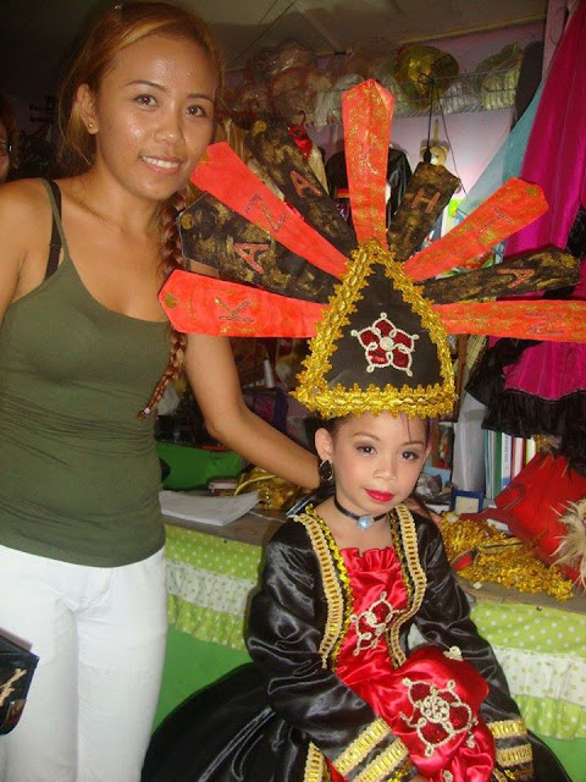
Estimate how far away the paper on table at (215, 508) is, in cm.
212.9
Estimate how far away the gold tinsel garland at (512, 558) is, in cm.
171.4
